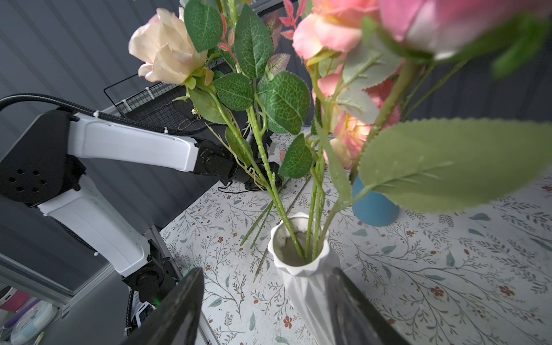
how far left-right is the white vase relative to the hand
No need to be exact.
right by 0.04 meters
how far ahead along the gripper direction is the white vase
No need to be exact.
0.07 meters
Which one, up or down in the camera frame, makes the tool point straight at the white vase?
down
